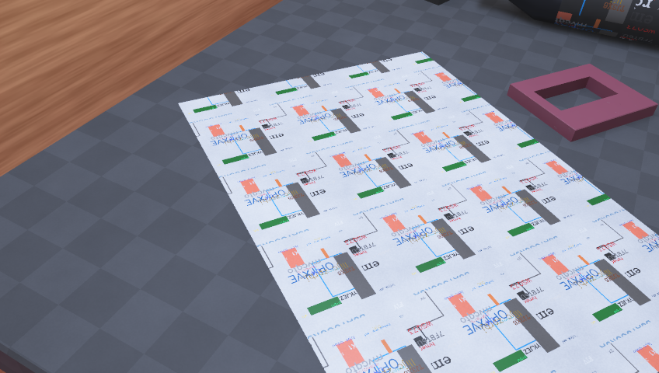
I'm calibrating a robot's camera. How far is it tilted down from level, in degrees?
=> around 41°
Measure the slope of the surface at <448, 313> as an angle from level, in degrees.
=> around 0°
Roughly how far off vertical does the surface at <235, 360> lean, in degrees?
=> around 90°
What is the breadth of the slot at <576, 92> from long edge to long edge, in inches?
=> around 1.1 inches
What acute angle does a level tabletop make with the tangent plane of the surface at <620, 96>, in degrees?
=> around 1°
